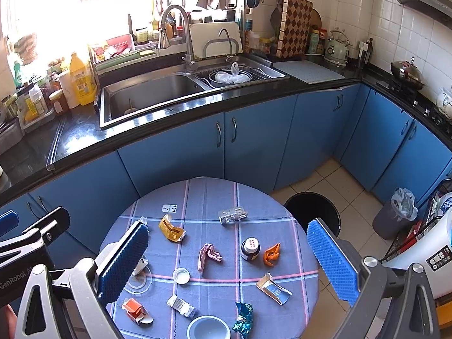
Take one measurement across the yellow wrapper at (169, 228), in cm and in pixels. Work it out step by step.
Real span ≈ 7.8 cm
Edge pixels: (161, 219), (182, 241)
Span in pixels = √((182 − 161)² + (241 − 219)²) = 30 px
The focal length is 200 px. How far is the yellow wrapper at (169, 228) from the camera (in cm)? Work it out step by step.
Distance from the camera = focal length × real span ÷ span in pixels = 200 × 7.8 ÷ 30 = 52.0 cm
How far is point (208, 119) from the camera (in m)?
0.645
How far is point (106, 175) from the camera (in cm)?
55.2
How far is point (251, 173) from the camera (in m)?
1.008
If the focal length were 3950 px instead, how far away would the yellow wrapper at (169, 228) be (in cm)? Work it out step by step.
Distance from the camera = focal length × real span ÷ span in pixels = 3950 × 7.8 ÷ 30 = 1027.0 cm
